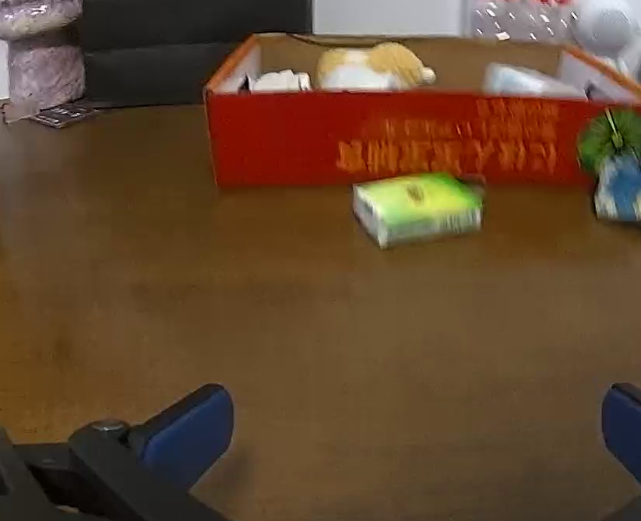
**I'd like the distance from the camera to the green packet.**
12.9 inches

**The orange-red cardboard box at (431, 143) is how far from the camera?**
14.7 inches

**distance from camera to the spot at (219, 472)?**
7.8 inches

